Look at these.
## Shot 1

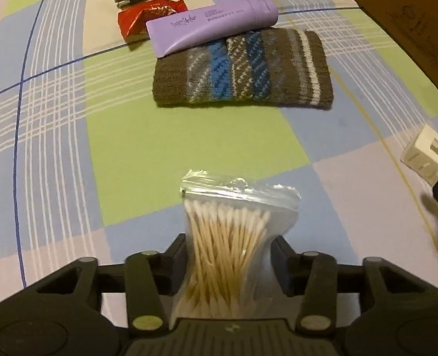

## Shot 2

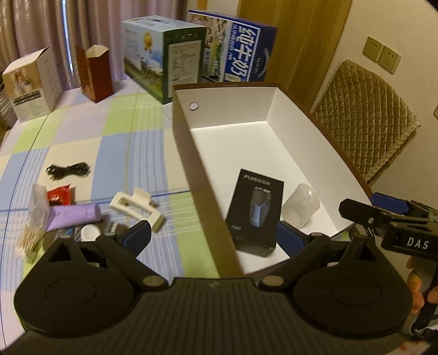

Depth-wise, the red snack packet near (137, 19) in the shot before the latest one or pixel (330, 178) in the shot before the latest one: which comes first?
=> pixel (330, 178) in the shot before the latest one
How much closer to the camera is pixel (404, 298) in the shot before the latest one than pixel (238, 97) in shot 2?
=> 357 mm
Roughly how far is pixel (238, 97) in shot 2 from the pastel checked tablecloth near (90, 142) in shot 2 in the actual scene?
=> 343 mm
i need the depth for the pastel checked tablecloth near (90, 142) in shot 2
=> 393 mm
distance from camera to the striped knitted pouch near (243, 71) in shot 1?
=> 201 mm
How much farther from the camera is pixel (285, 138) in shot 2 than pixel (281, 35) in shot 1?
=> 220 mm
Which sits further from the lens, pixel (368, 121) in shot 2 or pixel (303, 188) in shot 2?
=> pixel (368, 121) in shot 2
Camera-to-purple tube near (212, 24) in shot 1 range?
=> 206 mm
